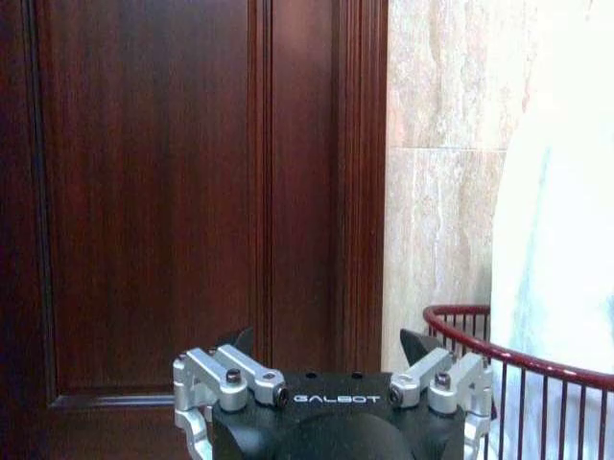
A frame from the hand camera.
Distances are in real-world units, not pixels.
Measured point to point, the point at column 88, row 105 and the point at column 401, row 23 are 57.4 cm apart.
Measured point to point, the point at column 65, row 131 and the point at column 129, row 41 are 17.4 cm apart.
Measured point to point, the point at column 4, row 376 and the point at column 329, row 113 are 73.4 cm apart.
